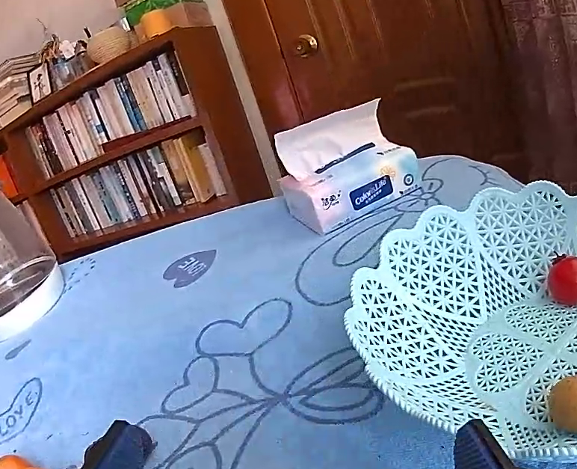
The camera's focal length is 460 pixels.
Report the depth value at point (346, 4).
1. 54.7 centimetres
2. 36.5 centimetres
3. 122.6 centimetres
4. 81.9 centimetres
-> 3. 122.6 centimetres
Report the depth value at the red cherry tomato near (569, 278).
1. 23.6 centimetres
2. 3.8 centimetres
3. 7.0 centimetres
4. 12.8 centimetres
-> 1. 23.6 centimetres
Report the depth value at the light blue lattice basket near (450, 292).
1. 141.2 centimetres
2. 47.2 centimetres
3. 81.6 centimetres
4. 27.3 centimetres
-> 4. 27.3 centimetres
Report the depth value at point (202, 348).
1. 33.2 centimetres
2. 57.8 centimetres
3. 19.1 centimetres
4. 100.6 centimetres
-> 1. 33.2 centimetres
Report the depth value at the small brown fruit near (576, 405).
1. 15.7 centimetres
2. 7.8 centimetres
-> 1. 15.7 centimetres
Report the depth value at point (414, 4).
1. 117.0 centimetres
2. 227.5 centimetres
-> 1. 117.0 centimetres
